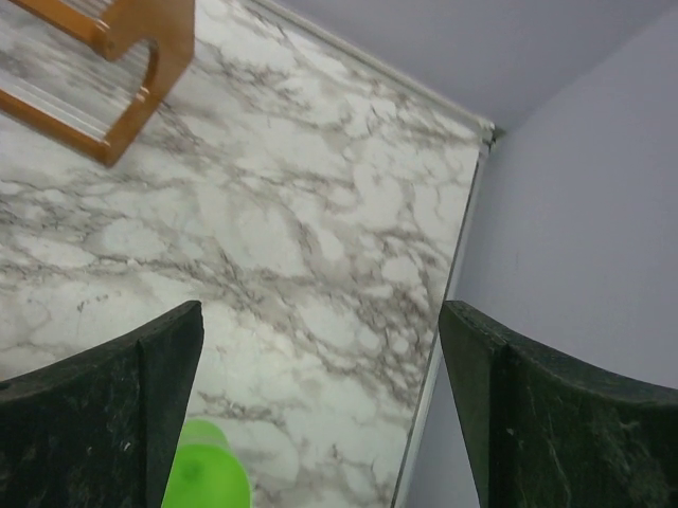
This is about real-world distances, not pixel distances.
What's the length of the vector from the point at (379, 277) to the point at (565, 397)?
around 47.6 centimetres

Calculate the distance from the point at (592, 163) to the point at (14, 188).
around 63.5 centimetres

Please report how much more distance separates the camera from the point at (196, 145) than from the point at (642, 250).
around 14.0 centimetres

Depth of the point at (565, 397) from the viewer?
around 7.0 centimetres

